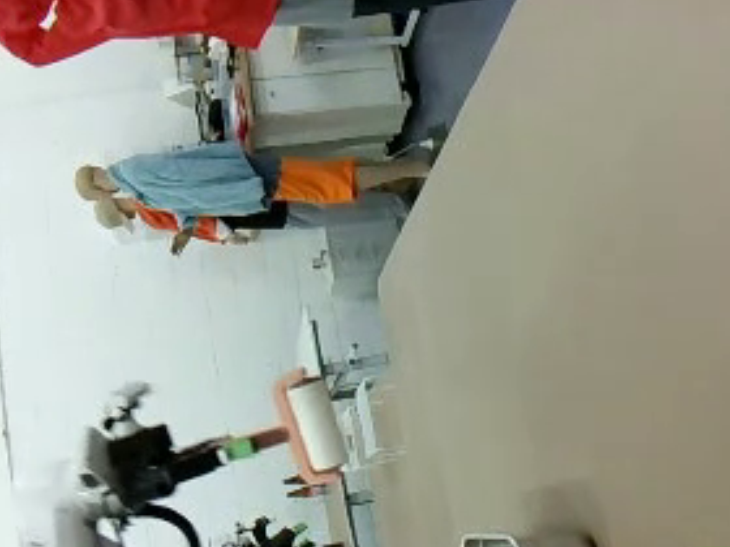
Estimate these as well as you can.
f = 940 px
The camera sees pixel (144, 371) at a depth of 4.58 m.
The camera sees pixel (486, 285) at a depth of 0.80 m.
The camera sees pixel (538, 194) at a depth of 0.64 m.
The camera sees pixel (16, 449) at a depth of 4.33 m.
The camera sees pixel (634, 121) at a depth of 0.48 m.
